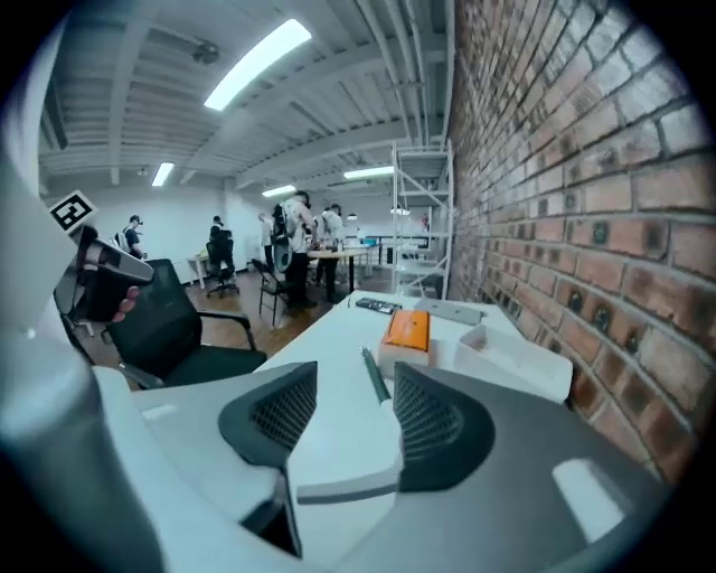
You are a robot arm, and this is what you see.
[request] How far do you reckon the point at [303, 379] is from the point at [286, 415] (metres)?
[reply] The distance is about 0.020 metres.
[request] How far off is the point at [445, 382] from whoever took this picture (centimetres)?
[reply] It's roughly 6.1 centimetres from the lens.
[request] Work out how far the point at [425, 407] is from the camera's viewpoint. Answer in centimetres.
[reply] Close to 6.3 centimetres.
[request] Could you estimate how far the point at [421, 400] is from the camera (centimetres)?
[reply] The depth is 6.8 centimetres.
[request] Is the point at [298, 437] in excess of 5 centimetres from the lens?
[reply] Yes.
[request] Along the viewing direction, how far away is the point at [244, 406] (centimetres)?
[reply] Approximately 4.3 centimetres.
